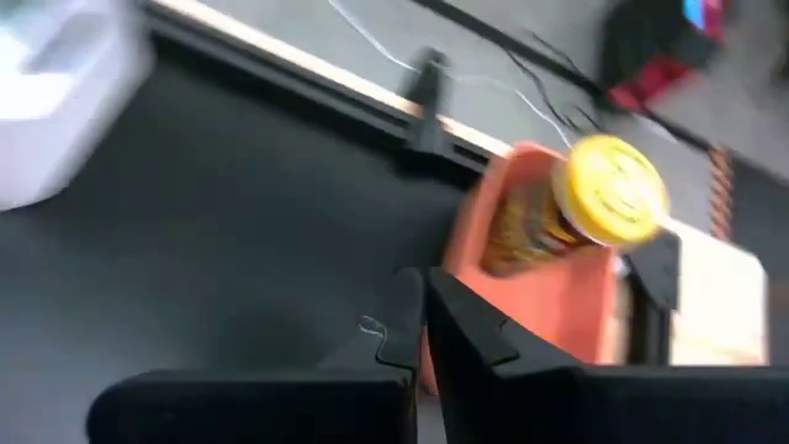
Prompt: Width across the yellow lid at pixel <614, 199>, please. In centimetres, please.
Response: 4.6 centimetres

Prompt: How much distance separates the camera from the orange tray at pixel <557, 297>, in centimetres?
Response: 26.0 centimetres

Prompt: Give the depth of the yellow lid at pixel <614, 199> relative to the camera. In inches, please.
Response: 6.7 inches

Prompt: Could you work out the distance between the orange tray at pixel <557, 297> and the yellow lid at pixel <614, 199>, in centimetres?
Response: 10.7 centimetres

